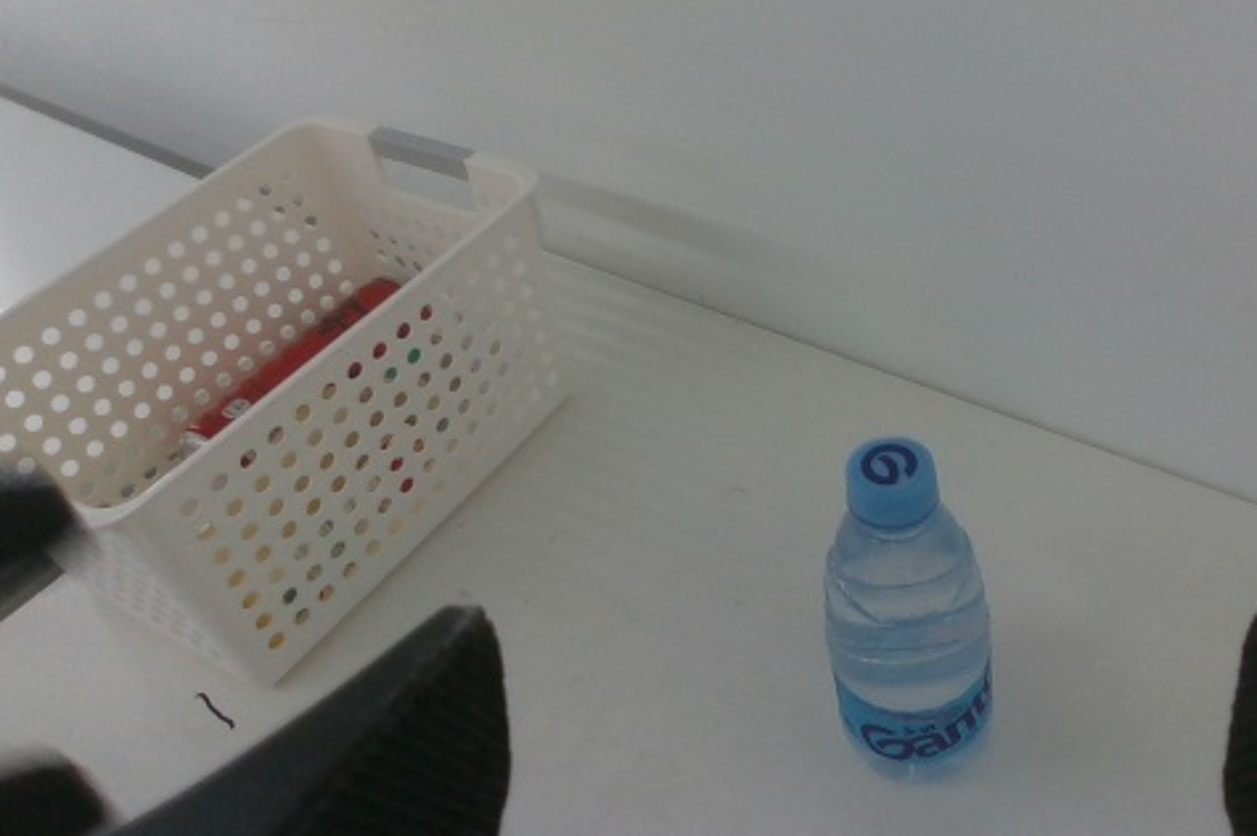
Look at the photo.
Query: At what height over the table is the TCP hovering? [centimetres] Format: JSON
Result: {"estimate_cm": 34.4}
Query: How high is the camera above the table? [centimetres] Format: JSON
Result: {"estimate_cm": 44.8}
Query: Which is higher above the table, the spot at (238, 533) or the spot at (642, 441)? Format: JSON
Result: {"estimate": "spot at (238, 533)"}
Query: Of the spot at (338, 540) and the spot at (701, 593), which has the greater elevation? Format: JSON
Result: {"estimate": "spot at (338, 540)"}
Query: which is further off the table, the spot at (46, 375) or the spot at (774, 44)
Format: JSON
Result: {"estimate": "spot at (774, 44)"}
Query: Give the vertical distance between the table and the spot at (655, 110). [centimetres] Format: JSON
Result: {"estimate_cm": 13.9}
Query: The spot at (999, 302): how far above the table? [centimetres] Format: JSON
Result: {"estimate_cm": 7.9}
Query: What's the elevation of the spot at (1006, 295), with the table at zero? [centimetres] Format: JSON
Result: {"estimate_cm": 8.4}
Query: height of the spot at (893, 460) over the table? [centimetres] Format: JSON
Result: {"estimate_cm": 15.5}
